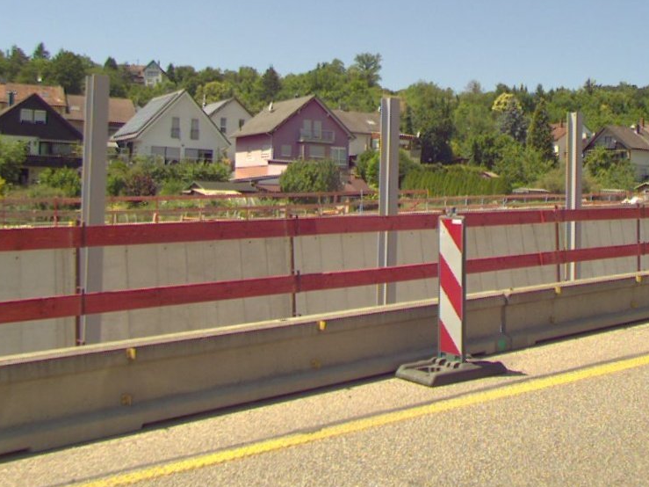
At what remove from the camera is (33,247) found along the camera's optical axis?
6124mm

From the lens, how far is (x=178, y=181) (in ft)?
233

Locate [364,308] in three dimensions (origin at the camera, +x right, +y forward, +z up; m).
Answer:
(0.38, 8.16, -0.58)

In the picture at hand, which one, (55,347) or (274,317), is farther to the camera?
(274,317)

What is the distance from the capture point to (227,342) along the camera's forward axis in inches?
1434

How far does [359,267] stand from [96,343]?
26685 mm

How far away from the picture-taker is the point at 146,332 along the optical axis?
34331mm

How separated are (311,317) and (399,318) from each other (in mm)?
5229

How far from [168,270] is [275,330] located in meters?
5.46

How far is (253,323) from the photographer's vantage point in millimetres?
37321

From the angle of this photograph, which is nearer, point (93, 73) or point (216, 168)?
point (93, 73)

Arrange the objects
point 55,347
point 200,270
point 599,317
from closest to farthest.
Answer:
point 599,317
point 55,347
point 200,270

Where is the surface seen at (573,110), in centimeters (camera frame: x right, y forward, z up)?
(499, 1715, 257)

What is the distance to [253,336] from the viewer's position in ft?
122

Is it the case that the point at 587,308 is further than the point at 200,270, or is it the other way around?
the point at 200,270

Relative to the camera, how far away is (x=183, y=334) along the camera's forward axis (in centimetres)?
3534

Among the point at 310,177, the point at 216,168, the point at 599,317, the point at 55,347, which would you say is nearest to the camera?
the point at 599,317

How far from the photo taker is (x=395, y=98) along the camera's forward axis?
1399 cm

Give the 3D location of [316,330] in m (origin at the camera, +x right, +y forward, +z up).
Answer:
(-0.32, 39.17, -3.69)

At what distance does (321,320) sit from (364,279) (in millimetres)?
31413

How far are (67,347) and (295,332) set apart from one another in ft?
33.0

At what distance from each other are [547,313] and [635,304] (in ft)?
5.20

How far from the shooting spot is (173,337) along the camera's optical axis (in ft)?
115
